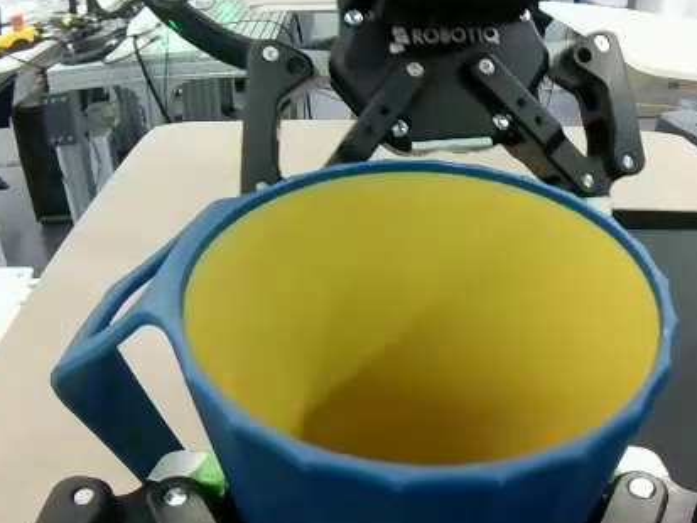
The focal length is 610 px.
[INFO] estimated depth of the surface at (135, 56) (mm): 1422
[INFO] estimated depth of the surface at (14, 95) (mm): 2194
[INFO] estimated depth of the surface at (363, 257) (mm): 131
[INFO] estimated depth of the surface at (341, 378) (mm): 145
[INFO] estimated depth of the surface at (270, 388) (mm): 128
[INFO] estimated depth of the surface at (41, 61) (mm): 1445
